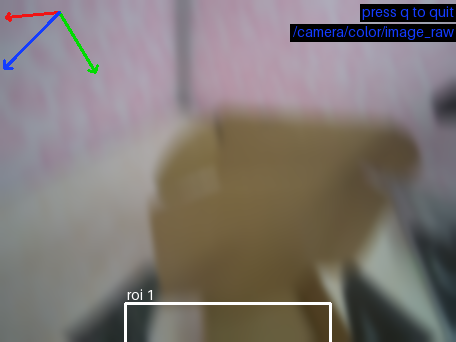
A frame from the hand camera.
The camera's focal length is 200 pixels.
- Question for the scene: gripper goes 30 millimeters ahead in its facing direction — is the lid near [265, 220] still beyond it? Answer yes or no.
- Yes
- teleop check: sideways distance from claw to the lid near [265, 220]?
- Right 16 millimeters
